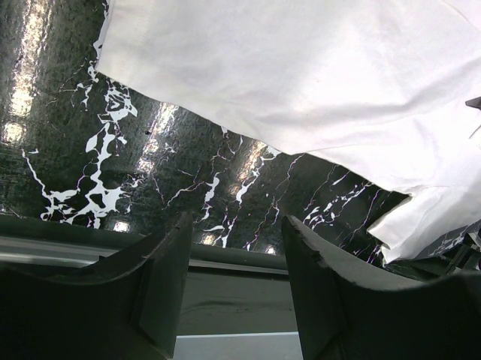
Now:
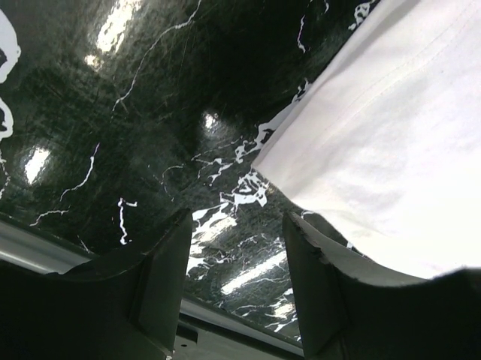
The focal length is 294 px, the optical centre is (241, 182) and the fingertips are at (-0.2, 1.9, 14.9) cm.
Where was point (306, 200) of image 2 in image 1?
[157, 92]
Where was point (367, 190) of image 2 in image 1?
[196, 68]
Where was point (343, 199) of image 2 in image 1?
[182, 81]
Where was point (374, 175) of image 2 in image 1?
[191, 52]
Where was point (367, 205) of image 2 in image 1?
[202, 80]
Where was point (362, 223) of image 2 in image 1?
[211, 98]
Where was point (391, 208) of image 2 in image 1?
[221, 76]
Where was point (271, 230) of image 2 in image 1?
[156, 137]
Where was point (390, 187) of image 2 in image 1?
[209, 59]
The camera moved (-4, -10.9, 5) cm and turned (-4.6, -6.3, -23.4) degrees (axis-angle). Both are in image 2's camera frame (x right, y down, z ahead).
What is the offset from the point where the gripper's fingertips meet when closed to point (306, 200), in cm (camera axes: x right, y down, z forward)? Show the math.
Same point in image 1: (157, 92)
Lens distortion: small
Corrected for the turn = (157, 92) rotated by (4.6, 6.3, 23.4) degrees = (236, 48)
Parallax in y = 48 − 200 = -152 px
Pixels from centre = 48 − 182 = -134 px
Depth = (focal length × move down − pixels from centre × move ahead) / parallax = (294 × (-10.9) − (-134) × 5) / (-152) = (-3204.6 − (-670)) / (-152) = -2534.6 / (-152) = 16.7 cm
Right of the camera = (x − centre x) × depth / focal length = (306 − 241) × 16.7 / 294 = 3.7 cm
Down from the camera = (y − centre y) × depth / focal length = (200 − 182) × 16.7 / 294 = 1.0 cm
From the fingertips = (right, down, depth) − fingertips = (3.7, 1.0, 16.7) − (-0.2, 1.9, 14.9) = (3.9, -0.9, 1.8) cm
Between the fingers? no
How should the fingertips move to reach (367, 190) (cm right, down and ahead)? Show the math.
Same point in image 1: (196, 68)
Lens distortion: small
Corrected for the turn = (196, 68) rotated by (4.6, 6.3, 23.4) degrees = (282, 38)
Parallax in y = 38 − 190 = -152 px
Pixels from centre = 38 − 182 = -144 px
Depth = (focal length × move down − pixels from centre × move ahead) / parallax = (294 × (-10.9) − (-144) × 5) / (-152) = (-3204.6 − (-720)) / (-152) = -2484.6 / (-152) = 16.3 cm
Right of the camera = (x − centre x) × depth / focal length = (367 − 241) × 16.3 / 294 = 7.0 cm
Down from the camera = (y − centre y) × depth / focal length = (190 − 182) × 16.3 / 294 = 0.4 cm
From the fingertips = (right, down, depth) − fingertips = (7.0, 0.4, 16.3) − (-0.2, 1.9, 14.9) = (7.2, -1.5, 1.4) cm
Between the fingers? no
